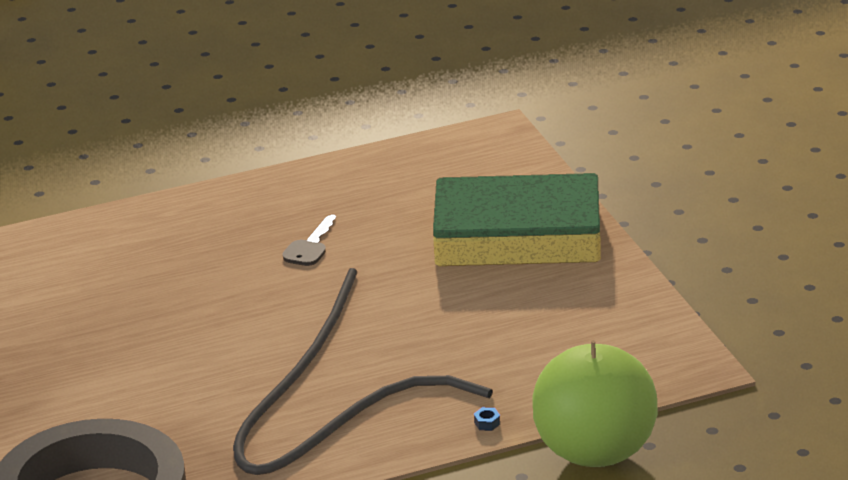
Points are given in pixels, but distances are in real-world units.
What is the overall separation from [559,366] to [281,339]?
0.213 metres

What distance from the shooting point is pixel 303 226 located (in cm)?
165.5

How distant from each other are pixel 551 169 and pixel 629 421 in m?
0.344

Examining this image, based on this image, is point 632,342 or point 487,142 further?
point 487,142

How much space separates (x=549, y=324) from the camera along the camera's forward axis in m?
1.544

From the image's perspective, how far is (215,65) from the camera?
6.096 ft

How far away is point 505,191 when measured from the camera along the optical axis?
1.626 metres

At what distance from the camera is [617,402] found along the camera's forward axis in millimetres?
1384

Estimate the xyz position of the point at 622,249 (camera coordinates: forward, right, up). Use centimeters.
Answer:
(161.1, 12.3, -0.6)

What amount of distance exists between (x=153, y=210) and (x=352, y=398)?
0.851 feet

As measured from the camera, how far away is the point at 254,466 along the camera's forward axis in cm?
142.9

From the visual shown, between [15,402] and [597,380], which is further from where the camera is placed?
[15,402]

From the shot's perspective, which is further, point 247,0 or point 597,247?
point 247,0

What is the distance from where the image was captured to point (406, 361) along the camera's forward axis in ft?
4.982

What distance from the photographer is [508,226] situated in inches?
62.60

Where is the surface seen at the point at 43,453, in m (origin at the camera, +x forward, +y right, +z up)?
(1.425, -0.208, -0.117)

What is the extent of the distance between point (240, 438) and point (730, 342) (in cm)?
29.4
